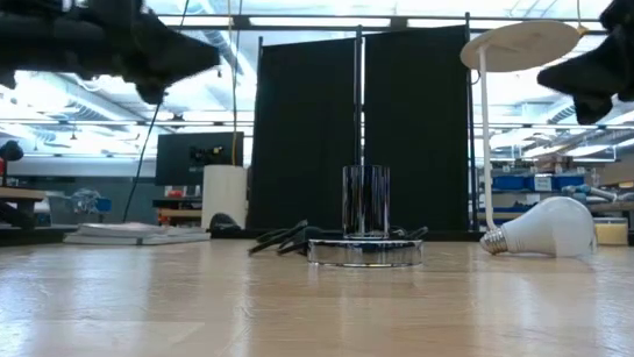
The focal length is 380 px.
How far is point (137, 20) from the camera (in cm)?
38.5
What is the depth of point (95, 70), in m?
0.403
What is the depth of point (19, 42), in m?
0.367
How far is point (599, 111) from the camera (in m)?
0.445
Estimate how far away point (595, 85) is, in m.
0.382
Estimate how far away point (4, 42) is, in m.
0.363
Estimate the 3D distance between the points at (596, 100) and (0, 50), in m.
0.605
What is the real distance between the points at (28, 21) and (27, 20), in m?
0.001
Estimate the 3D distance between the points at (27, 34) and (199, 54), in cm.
15.5
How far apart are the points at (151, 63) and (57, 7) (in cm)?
13.2
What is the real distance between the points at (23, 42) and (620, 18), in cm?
60.8
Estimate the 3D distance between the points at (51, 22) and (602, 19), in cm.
58.5
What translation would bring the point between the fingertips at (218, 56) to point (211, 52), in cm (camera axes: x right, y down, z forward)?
-0.1, 0.2, -1.9
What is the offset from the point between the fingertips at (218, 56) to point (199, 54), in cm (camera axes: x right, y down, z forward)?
-1.1, 0.6, -2.7
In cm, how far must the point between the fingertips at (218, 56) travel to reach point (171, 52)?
5.7
